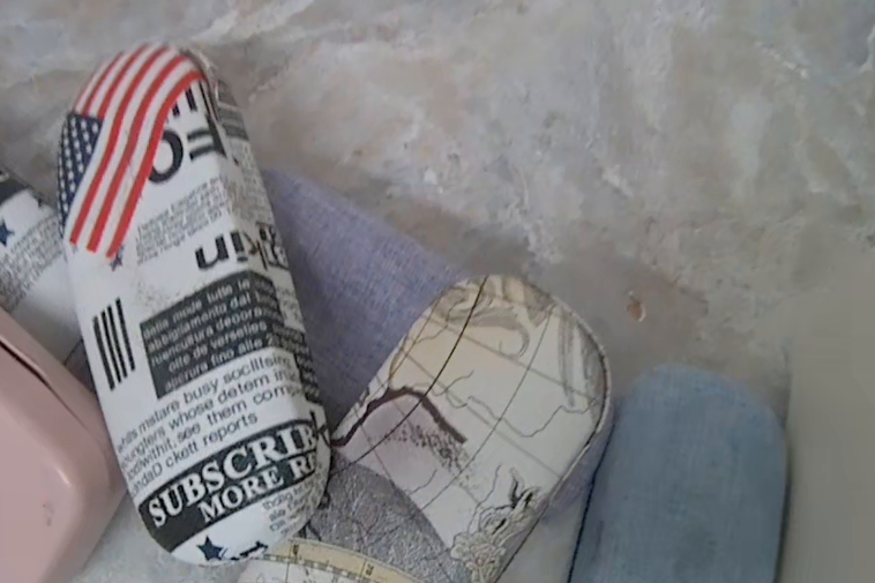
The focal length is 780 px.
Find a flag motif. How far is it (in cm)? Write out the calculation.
Location: (117, 121)
Edge pixels: (66, 235), (164, 45)
Size in the image = √((164 − 66)² + (235 − 45)²) = 214 px
Physical size ≈ 6.5 cm
Depth = focal length × physical size ÷ size in the image = 780 × 6.5 ÷ 214 = 23.7 cm
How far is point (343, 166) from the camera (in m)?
0.312
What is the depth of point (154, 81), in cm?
24.8
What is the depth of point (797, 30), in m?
0.340
